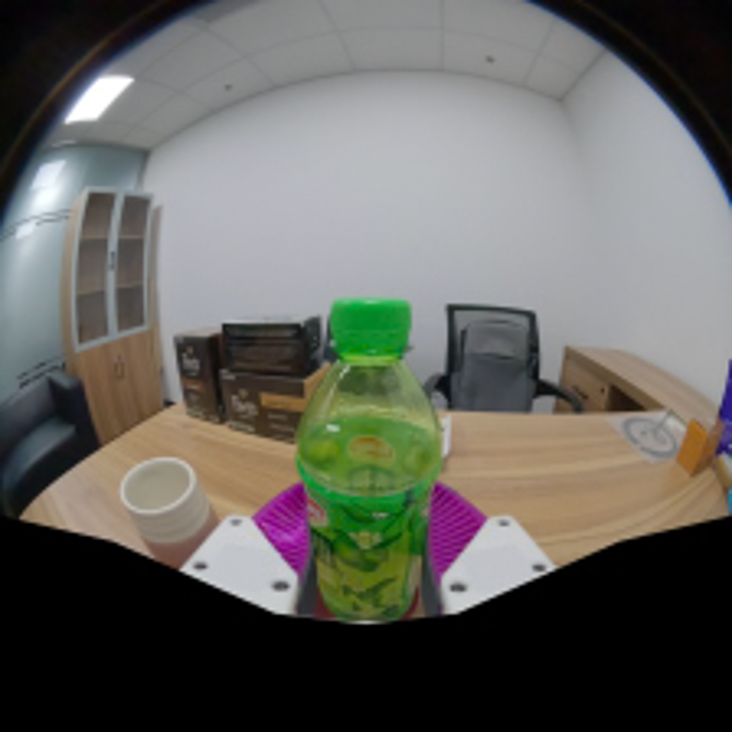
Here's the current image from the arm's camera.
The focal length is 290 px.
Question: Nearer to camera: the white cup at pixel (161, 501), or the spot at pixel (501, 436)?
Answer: It looks like the white cup at pixel (161, 501) is nearer.

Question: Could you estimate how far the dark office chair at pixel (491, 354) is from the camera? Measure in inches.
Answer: It's 40.8 inches away.

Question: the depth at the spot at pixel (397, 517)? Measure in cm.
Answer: It's 8.6 centimetres away.

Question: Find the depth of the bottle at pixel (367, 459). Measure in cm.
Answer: Maybe 8.4 centimetres.

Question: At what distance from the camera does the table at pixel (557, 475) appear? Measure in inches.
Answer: I'd estimate 11.1 inches.

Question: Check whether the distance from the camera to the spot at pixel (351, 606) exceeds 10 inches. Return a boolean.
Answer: False

